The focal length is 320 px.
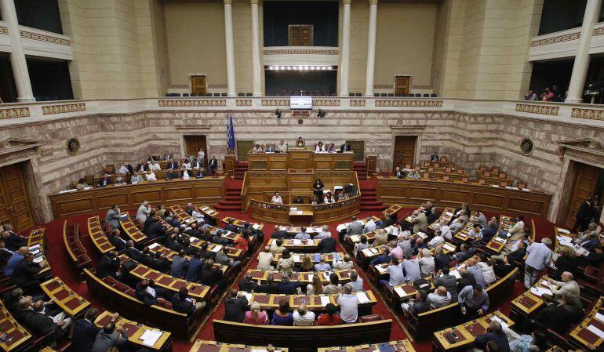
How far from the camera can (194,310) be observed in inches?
269

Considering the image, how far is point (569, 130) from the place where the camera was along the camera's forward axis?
12023mm

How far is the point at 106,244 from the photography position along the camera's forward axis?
9.42 metres

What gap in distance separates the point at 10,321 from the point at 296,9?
818 inches

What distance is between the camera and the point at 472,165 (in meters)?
17.1

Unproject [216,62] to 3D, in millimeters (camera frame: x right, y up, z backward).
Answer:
(-5535, 7329, -20312)

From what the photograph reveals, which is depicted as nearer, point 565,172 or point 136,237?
point 136,237

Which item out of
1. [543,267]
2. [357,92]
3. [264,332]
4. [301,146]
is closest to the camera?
[264,332]

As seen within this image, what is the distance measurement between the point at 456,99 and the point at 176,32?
17447 millimetres

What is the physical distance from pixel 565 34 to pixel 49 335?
1931 centimetres

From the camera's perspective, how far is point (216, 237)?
9977mm

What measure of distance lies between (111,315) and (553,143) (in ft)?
52.4

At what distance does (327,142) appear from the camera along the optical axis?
1870cm

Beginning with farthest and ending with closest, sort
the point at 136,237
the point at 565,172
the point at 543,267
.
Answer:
the point at 565,172
the point at 136,237
the point at 543,267

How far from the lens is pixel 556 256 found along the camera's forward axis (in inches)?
346

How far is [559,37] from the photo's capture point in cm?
1323

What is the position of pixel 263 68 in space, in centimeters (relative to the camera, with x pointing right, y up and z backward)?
(-250, 691, -2028)

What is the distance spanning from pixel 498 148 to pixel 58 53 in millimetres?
21408

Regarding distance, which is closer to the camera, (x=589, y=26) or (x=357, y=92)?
(x=589, y=26)

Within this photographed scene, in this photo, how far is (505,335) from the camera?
5.40 metres

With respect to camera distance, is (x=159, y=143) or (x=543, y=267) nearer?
(x=543, y=267)

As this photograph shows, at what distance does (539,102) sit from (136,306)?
53.8 feet

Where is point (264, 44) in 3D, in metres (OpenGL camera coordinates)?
(-2.45, 8.65, -20.69)
